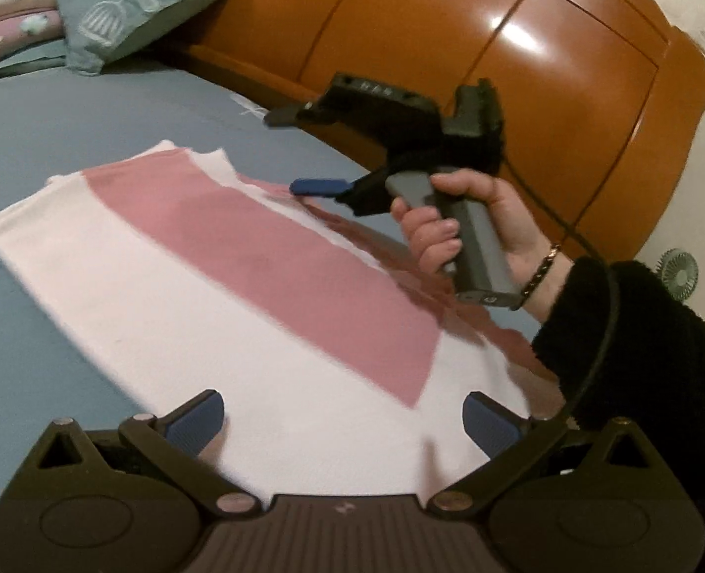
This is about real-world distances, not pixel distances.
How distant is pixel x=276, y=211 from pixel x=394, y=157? Between pixel x=394, y=157 and pixel x=276, y=211, the distance is 109 millimetres.
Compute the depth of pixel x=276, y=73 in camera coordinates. The camera is separated from pixel x=276, y=73 by 575 millimetres.
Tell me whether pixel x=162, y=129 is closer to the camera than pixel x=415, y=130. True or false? false
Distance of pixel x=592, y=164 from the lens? Along the camera's viewing axis, pixel x=592, y=164 is 440 millimetres out.
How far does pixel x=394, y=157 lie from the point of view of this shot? In this image, the depth of pixel x=394, y=157 is roughly 262 millimetres.
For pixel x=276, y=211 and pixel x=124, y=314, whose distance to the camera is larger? Comparing pixel x=276, y=211 with pixel x=124, y=314, the object at greater depth is pixel x=276, y=211.
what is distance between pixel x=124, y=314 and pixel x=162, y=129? Measured point to point, pixel x=124, y=314 and pixel x=162, y=129 are 310 millimetres apart.
